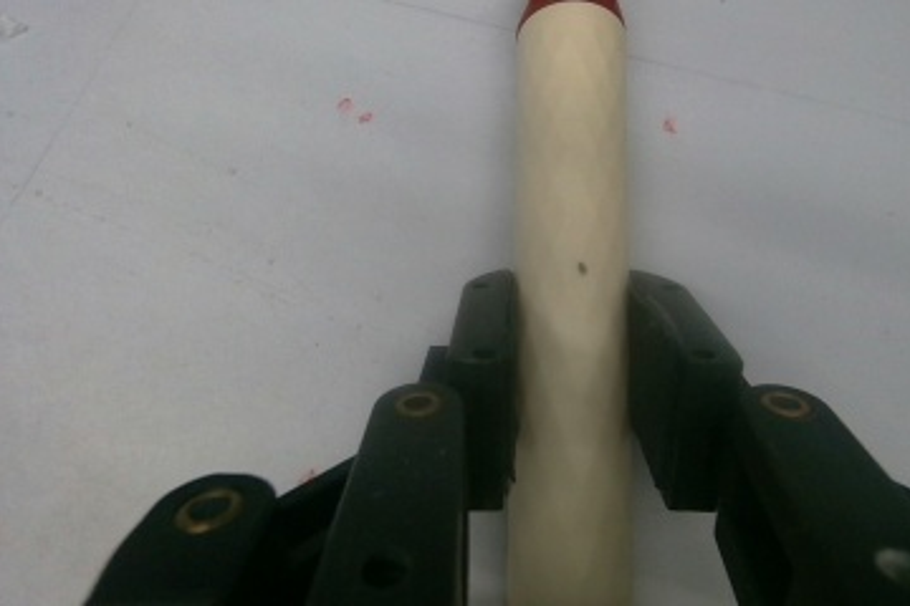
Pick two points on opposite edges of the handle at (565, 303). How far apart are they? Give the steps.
True span ≈ 1.7 cm
Edge pixels: (521, 303), (625, 303)
Span in the image = 625 - 521 = 104 px
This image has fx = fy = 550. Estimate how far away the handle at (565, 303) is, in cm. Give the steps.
Depth = focal length * true span / span in the image = 550 * 1.7 / 104 = 9.0 cm
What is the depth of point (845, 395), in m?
0.111
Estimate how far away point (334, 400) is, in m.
0.109
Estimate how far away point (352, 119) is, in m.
0.128
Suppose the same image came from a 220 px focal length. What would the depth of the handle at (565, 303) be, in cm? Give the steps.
Depth = focal length * true span / span in the image = 220 * 1.7 / 104 = 3.6 cm
